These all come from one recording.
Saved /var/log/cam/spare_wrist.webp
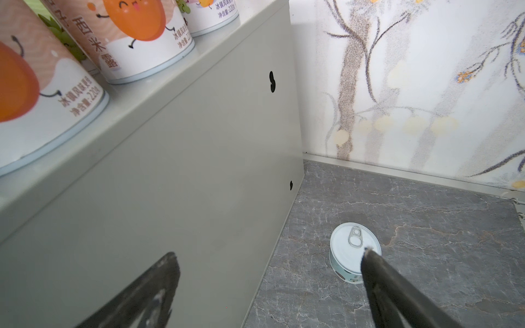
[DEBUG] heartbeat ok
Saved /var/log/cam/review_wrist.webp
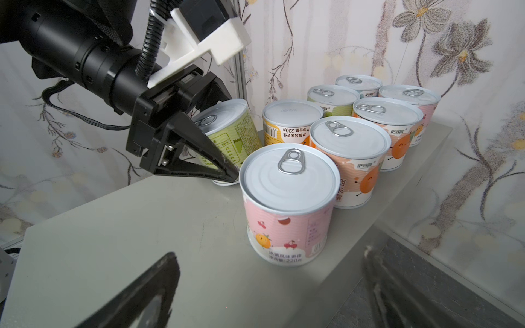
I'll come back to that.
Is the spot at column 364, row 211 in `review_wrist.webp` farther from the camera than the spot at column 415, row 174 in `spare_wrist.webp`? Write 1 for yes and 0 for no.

0

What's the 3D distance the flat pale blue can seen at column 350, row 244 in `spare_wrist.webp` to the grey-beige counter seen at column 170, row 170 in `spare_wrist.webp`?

approx. 29.2 cm

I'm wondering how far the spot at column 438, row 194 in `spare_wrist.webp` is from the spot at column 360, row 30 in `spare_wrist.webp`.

approx. 34.4 cm

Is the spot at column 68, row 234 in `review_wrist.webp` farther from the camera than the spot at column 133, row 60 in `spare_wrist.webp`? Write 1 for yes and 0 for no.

1

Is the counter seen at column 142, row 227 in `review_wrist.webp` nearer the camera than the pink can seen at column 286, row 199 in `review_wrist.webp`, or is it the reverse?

the pink can

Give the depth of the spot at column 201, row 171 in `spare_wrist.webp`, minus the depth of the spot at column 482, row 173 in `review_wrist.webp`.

-23.2 cm

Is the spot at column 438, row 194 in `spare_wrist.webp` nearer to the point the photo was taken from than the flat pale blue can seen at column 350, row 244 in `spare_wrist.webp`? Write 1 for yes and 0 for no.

0

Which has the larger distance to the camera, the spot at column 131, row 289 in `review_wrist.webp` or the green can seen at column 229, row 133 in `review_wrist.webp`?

the green can seen at column 229, row 133 in `review_wrist.webp`

